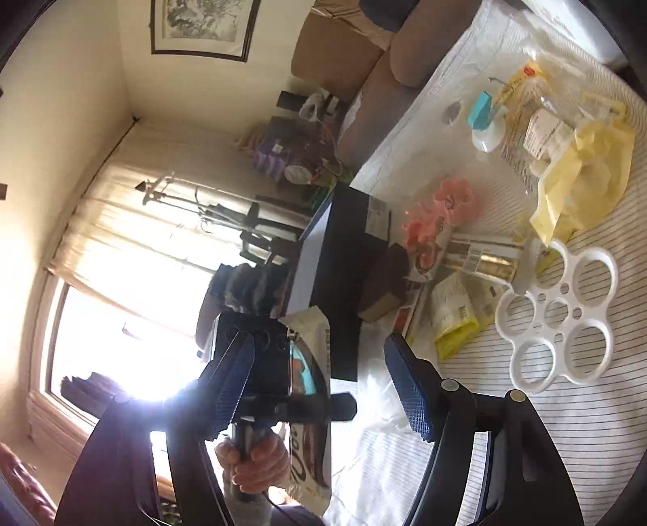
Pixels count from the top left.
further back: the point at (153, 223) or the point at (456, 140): point at (153, 223)
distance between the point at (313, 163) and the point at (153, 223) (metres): 1.4
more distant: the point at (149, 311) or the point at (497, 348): point at (149, 311)
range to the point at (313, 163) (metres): 1.8
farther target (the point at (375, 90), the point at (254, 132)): point at (254, 132)
